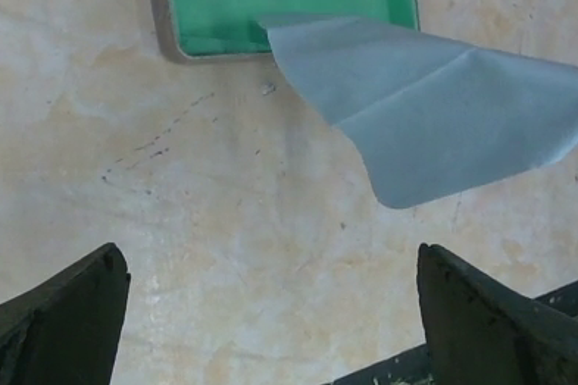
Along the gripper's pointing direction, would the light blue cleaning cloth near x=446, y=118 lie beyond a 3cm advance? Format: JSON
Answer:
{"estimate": true}
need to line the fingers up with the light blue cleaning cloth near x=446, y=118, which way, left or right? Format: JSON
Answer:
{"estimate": "right"}
